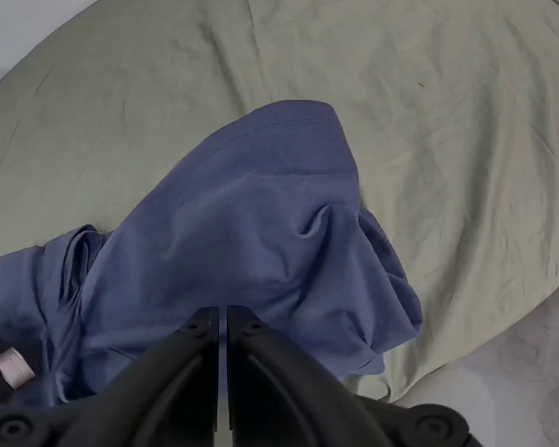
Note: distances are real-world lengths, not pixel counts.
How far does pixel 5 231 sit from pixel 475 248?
0.487 meters

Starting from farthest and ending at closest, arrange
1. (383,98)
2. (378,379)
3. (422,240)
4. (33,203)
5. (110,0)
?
1. (110,0)
2. (33,203)
3. (383,98)
4. (422,240)
5. (378,379)

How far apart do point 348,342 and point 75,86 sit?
0.523m

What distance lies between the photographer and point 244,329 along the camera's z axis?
0.089m

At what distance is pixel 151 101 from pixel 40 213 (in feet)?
0.619

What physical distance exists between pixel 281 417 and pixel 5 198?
459mm

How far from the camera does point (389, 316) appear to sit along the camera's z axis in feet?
0.408

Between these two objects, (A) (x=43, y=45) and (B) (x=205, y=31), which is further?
(A) (x=43, y=45)

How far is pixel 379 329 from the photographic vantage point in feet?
0.413

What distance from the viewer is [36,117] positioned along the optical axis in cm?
36.9

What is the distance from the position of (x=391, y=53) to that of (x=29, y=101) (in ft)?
2.158

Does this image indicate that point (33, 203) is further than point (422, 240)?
Yes

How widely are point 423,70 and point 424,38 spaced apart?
0.056 meters

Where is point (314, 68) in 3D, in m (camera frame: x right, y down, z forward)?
(0.038, -0.144, 0.251)

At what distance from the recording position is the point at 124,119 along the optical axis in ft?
0.945

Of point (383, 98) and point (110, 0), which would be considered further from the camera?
point (110, 0)

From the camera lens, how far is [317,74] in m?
0.246

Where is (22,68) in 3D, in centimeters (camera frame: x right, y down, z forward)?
(-80.3, -48.7, 59.0)

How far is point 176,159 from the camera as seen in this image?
0.794 ft

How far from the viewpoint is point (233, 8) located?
0.343 m

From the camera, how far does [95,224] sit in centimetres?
23.4

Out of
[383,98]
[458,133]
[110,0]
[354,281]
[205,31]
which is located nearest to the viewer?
[354,281]

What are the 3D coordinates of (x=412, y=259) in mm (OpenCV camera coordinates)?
(82, 23, 171)
